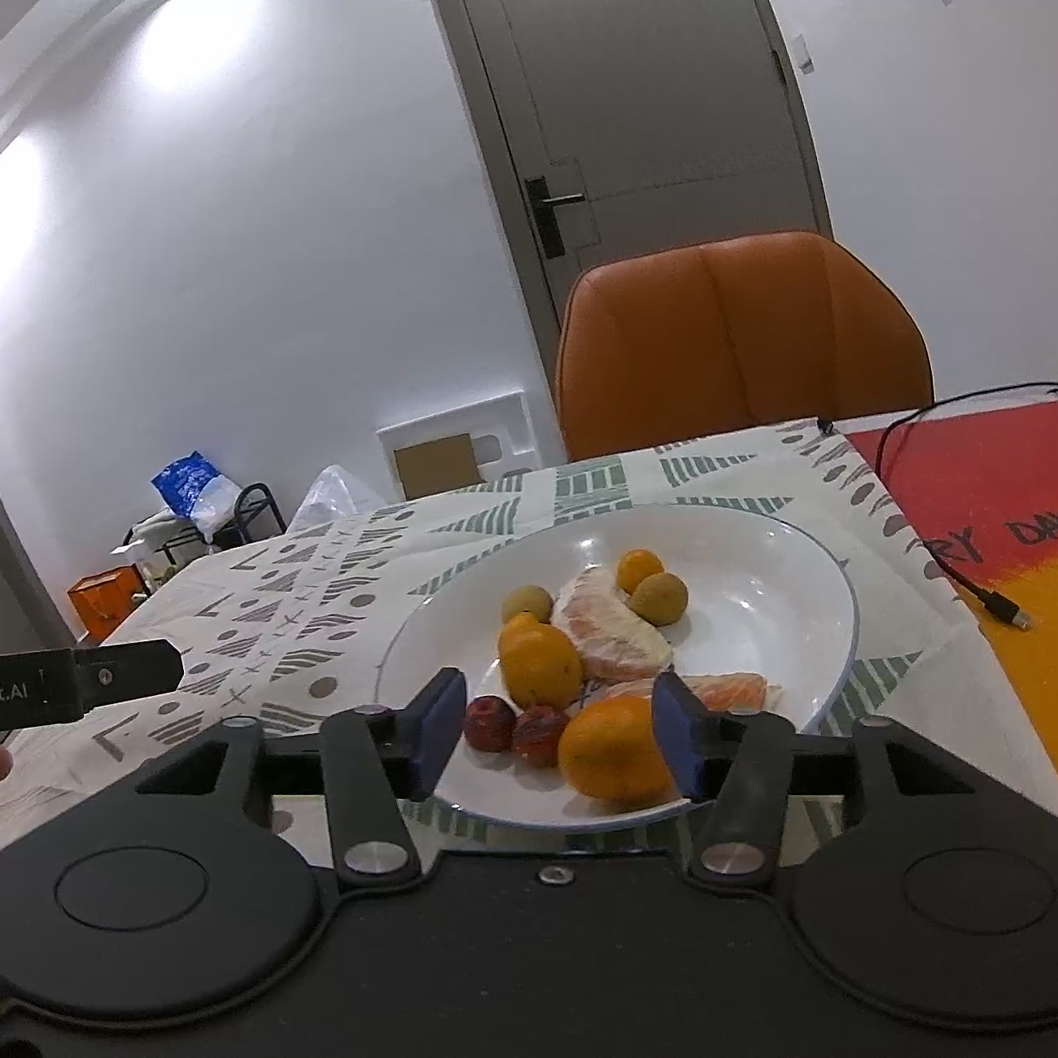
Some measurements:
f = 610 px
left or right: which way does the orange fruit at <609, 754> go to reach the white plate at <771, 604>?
right
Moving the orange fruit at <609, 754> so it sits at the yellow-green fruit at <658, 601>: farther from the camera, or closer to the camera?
farther
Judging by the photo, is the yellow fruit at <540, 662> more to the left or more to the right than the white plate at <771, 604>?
left
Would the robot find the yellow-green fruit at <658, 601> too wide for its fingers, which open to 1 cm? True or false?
true
